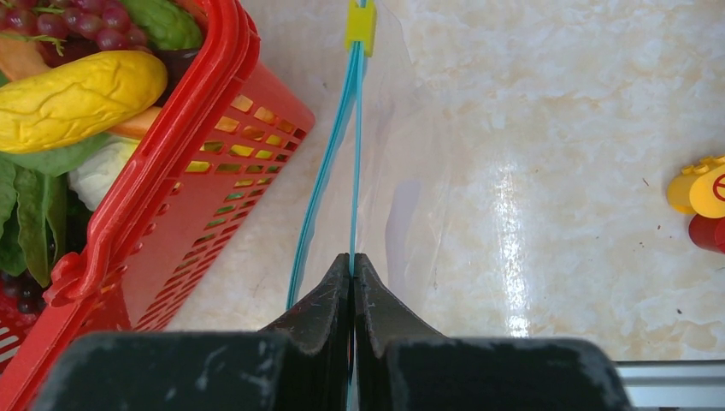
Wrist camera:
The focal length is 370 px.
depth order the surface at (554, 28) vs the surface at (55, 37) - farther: surface at (554, 28)
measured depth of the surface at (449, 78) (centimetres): 36.0
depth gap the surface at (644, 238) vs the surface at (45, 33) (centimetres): 6.3
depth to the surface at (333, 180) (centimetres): 38.9
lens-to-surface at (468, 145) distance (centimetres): 36.3
